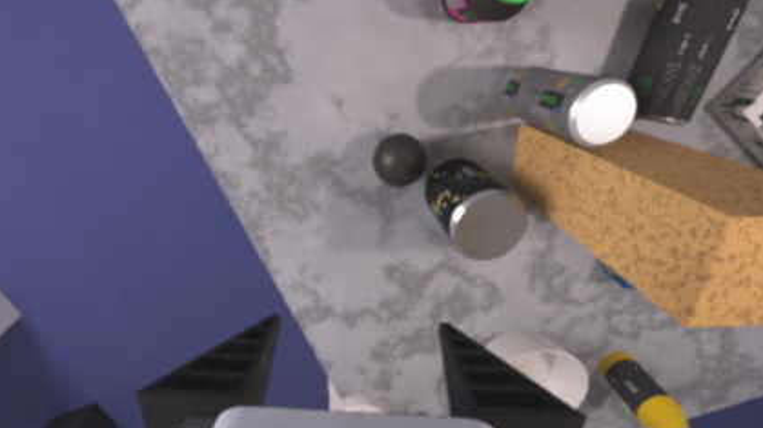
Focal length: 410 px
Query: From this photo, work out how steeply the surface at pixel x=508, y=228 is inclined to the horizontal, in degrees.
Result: 0
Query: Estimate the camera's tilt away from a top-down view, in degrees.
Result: 25
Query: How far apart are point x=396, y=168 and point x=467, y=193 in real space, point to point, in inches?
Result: 3
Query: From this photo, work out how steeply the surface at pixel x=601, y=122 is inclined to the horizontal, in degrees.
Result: 0
